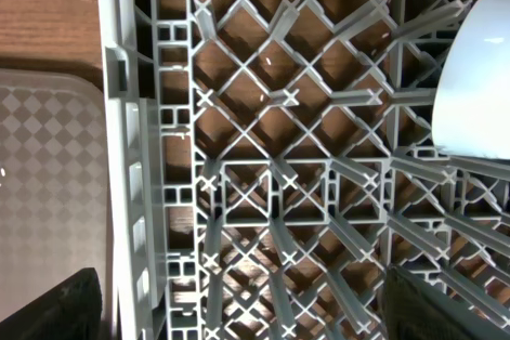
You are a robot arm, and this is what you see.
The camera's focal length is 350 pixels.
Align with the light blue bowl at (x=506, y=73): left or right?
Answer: right
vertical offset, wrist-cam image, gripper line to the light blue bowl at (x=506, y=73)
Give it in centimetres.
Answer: up by 3.8
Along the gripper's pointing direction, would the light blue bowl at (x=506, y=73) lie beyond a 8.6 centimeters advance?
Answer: yes
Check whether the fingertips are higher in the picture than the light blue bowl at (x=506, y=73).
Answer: no
